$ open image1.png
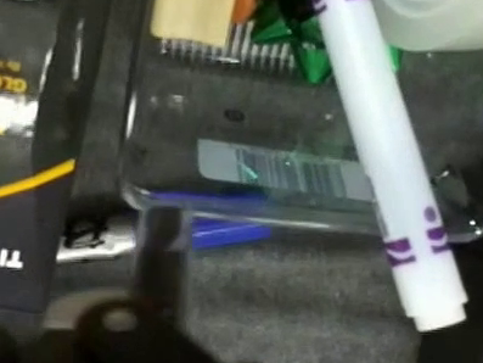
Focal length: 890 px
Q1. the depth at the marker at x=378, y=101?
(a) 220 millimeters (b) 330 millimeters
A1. (a) 220 millimeters

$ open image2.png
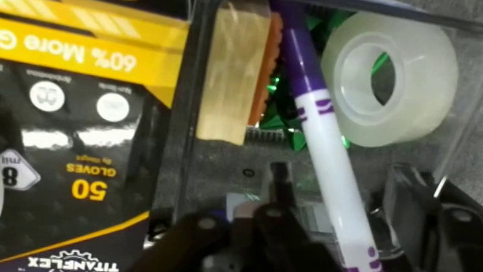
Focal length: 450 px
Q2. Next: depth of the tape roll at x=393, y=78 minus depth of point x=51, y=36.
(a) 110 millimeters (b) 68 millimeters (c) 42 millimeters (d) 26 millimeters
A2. (d) 26 millimeters

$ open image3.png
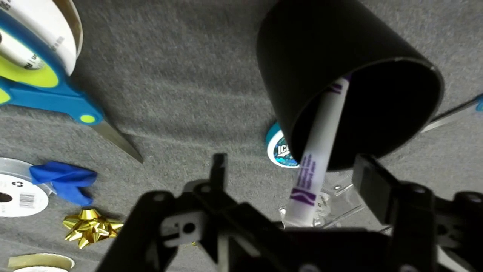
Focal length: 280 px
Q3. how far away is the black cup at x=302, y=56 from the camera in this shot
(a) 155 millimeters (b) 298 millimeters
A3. (a) 155 millimeters

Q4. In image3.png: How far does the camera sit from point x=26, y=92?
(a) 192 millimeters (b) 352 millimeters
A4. (a) 192 millimeters

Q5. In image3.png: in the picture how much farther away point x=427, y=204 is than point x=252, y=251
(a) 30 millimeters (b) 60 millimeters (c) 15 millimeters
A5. (a) 30 millimeters

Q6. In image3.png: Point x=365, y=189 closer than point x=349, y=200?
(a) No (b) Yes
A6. (b) Yes

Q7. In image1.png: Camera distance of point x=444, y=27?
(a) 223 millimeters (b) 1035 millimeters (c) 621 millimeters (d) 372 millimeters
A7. (a) 223 millimeters

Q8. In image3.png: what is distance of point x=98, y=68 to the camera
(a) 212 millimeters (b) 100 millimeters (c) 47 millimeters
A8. (a) 212 millimeters

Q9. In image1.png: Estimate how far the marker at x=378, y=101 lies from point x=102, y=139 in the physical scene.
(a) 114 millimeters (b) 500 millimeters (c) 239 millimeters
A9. (a) 114 millimeters

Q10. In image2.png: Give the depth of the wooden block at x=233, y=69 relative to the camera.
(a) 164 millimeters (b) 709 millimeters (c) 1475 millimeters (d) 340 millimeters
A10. (a) 164 millimeters

